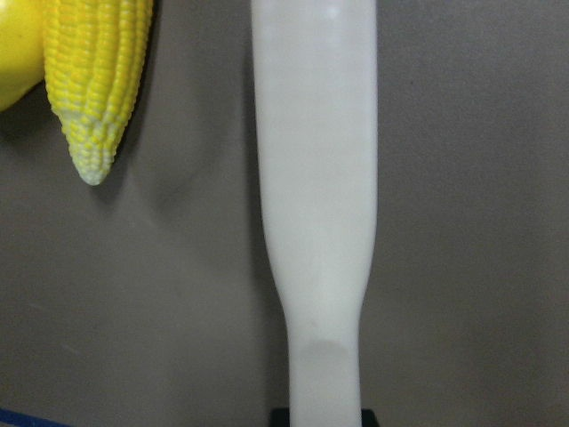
(1) Tell me the distance between the camera and the spot at <440, 33>. Use centimetres. A rough figure will do. Leave out the unit.
Solution: 19
(2) Between the spot at <40, 15> and the spot at <208, 92>, which is at greater depth?
Solution: spot at <208, 92>
(3) Next: the spot at <468, 230> or the spot at <17, 153>, which is closer to the camera?
Solution: spot at <468, 230>
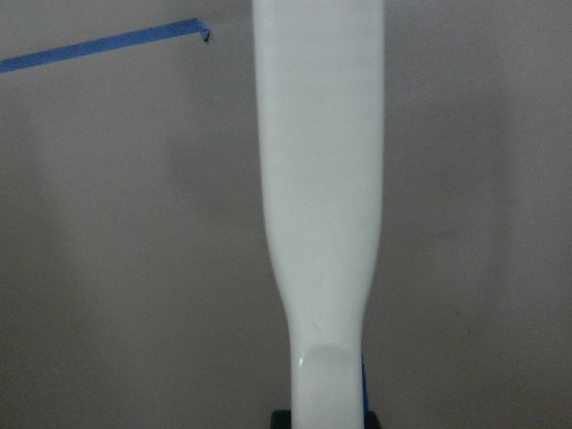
(4) Tell me the distance between the camera and the spot at <483, 339>. Use centimetres. A rough figure will do. Leave out the unit.
Solution: 29
(5) Between the spot at <362, 260> and the spot at <399, 114>, which is at greater depth?
Solution: spot at <399, 114>
(6) Next: the spot at <390, 31> or the spot at <201, 320>, which is closer to the camera?
Solution: spot at <390, 31>
